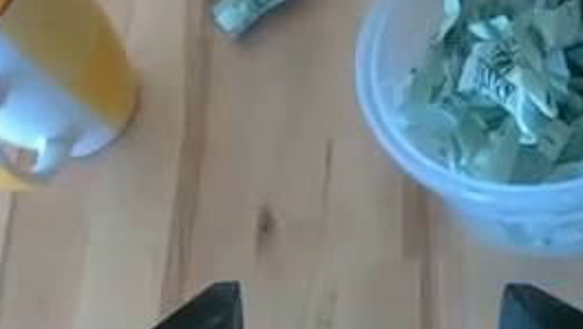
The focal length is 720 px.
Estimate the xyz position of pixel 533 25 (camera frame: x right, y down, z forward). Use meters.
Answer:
(0.069, -0.039, 0.202)

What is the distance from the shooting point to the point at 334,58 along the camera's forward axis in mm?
337

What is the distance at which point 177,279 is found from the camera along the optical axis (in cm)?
31.3

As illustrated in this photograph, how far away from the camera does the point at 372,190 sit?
0.978ft

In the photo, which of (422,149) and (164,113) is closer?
(422,149)

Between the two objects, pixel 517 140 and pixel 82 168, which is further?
pixel 82 168

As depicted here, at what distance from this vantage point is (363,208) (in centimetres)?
29.6

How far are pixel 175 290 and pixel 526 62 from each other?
185 mm

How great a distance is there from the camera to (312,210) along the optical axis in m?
0.304

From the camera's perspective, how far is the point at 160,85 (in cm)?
37.0

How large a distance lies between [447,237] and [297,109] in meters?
0.096

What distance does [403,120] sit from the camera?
214 mm

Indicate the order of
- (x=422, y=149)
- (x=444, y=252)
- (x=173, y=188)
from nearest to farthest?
(x=422, y=149), (x=444, y=252), (x=173, y=188)

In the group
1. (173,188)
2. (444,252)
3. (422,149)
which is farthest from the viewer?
(173,188)

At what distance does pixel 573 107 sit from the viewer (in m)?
0.226

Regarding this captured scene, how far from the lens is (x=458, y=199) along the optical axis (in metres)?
0.196

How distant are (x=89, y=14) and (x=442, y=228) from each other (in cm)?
18.0

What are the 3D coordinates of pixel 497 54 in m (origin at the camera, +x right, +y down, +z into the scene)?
(0.058, -0.031, 0.202)

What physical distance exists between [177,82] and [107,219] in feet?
0.255

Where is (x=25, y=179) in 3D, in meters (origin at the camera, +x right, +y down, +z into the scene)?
(-0.109, 0.007, 0.296)

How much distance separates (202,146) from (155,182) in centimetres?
2.8

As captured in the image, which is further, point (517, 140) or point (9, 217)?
point (9, 217)

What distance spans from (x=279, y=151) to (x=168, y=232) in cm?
6.2
